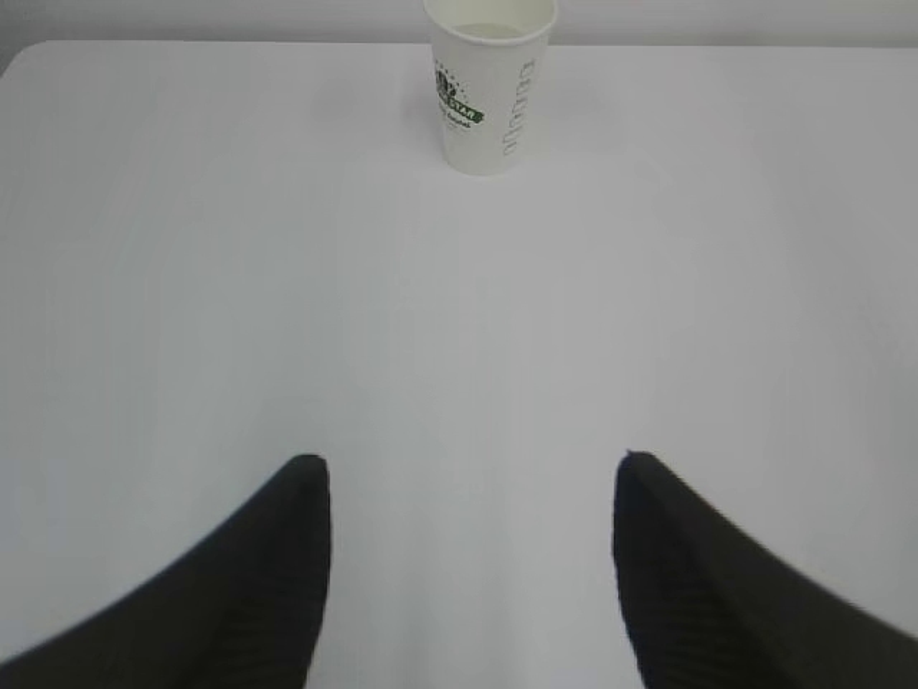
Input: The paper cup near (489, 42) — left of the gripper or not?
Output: no
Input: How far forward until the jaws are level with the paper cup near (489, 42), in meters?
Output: 0.36 m
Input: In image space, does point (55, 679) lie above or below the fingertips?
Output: below
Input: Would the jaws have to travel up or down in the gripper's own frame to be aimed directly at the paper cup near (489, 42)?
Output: up
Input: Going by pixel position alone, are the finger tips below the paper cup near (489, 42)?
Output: yes
